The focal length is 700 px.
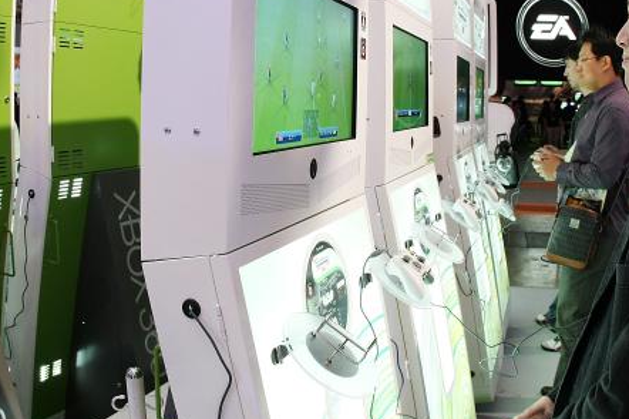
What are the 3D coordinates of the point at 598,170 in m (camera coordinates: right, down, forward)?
(1.34, -0.19, 3.37)

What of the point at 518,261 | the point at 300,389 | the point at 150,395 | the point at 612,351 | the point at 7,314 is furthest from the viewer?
the point at 518,261

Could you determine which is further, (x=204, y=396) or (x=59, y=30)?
(x=59, y=30)

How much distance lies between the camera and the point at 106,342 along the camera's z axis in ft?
11.1

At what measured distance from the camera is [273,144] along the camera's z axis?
4.67ft

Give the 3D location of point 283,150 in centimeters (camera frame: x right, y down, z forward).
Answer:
(-7, -13, 146)

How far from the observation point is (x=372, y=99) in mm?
2241

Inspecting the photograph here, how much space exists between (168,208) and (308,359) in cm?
40

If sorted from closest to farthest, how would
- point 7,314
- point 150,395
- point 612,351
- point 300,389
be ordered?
point 612,351 → point 300,389 → point 150,395 → point 7,314

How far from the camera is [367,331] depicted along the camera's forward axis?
198 cm

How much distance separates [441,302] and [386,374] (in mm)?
748

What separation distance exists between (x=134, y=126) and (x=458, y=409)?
204cm

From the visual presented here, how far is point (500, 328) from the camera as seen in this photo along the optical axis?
457 cm

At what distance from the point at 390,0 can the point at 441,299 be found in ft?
3.88

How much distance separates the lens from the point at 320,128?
5.58ft

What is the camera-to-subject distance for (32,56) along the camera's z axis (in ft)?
10.0

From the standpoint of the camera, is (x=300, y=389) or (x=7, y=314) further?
(x=7, y=314)

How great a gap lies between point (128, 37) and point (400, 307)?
6.56ft

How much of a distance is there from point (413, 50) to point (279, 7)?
4.61ft

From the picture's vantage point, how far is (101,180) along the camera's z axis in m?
3.32

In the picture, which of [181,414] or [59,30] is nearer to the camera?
[181,414]

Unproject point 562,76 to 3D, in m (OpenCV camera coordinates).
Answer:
(4.35, -2.34, 12.30)

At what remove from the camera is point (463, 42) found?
4.17 metres
